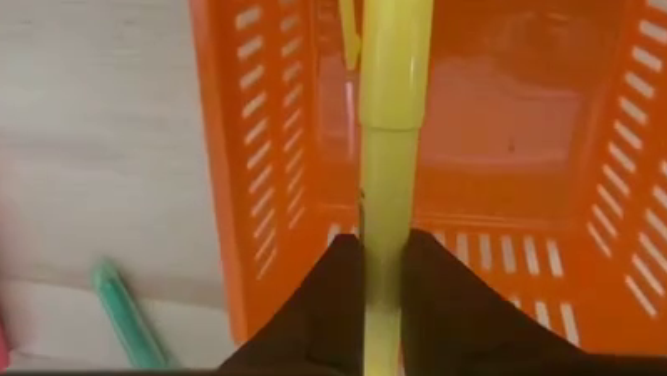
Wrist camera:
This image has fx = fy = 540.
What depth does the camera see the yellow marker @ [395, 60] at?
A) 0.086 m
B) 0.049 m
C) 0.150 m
A
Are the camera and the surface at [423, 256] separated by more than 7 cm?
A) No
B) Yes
B
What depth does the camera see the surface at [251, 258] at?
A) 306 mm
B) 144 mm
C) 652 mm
B
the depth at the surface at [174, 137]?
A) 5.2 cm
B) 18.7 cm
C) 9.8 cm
B
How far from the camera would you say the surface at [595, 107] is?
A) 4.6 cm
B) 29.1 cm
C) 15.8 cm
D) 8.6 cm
C
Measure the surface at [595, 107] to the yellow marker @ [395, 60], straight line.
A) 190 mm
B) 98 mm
B
